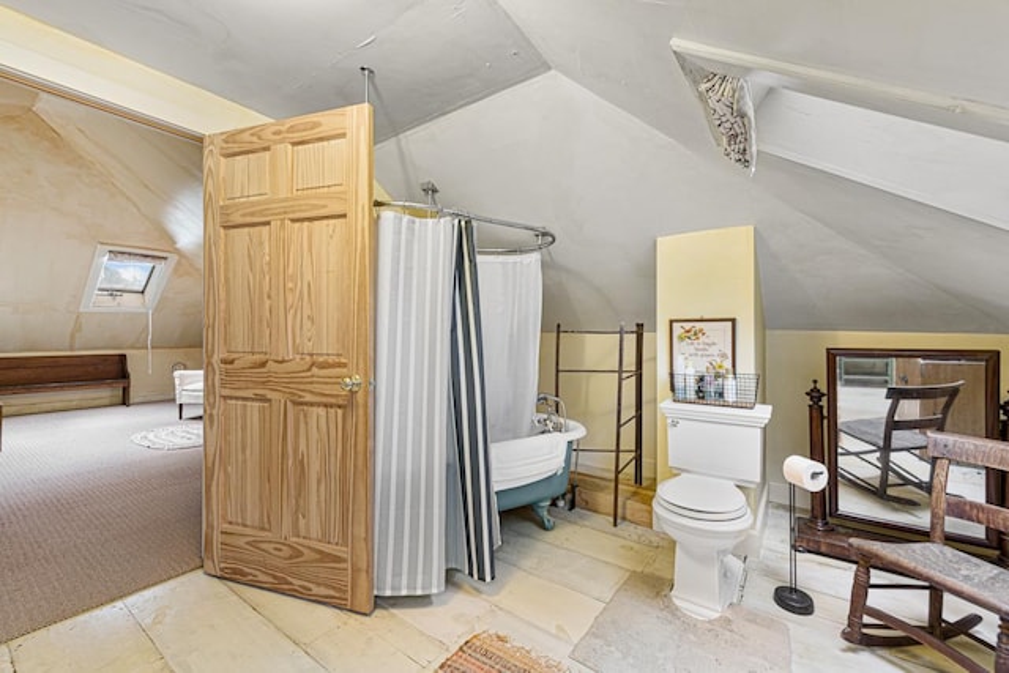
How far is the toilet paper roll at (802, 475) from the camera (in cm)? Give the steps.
Edge pixels: (782, 465), (827, 482)
True size ≈ 19.9 cm
Size in pixels = √((827 − 782)² + (482 − 465)²) = 48 px
Focal length ≈ 430 px
Depth = focal length × true size / size in pixels = 430 × 19.9 / 48 = 178.3 cm
